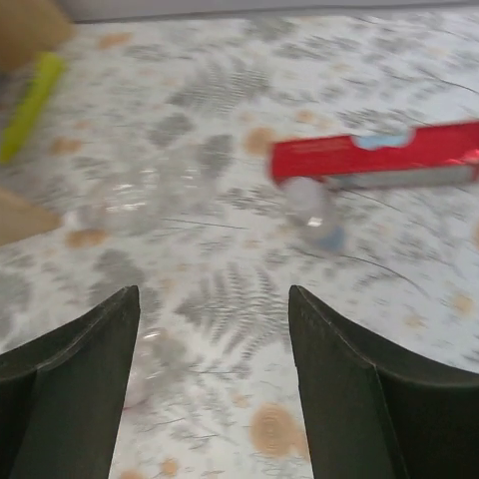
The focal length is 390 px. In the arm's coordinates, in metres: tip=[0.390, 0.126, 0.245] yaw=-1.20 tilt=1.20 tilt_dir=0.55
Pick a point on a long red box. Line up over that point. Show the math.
Long red box: at (385, 156)
Spot straight below the gripper: (326, 334)
Offset right in the image ≈ 0.071 m
Offset up in the image ≈ 0.149 m
Image right, in the arm's axes = (cos(yaw), sin(yaw)) = (cos(-1.20), sin(-1.20)) = (0.362, -0.932)
Image up, in the arm's axes = (-sin(yaw), cos(yaw)) = (0.932, 0.362)
Move = offset right × image right + offset up × image up = 0.071 × (0.362, -0.932) + 0.149 × (0.932, 0.362) = (0.165, -0.012) m
Goal = tip + move = (0.390, 0.126) + (0.165, -0.012) = (0.555, 0.114) m
Length of the move = √(0.165² + (-0.012)²) = 0.165 m
Lined up before moving (within 0.02 m)? 0.165 ≥ 0.02, so no
